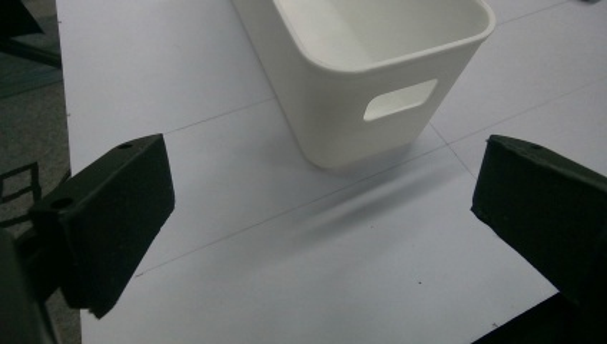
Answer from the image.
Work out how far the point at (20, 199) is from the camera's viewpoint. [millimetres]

Roughly 927 mm from the viewpoint.

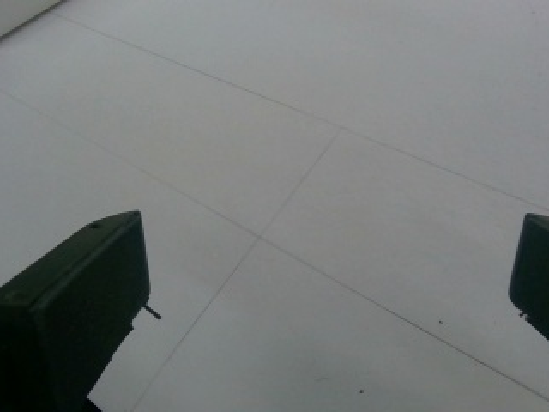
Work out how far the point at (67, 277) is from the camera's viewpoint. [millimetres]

Roughly 65 mm from the viewpoint.

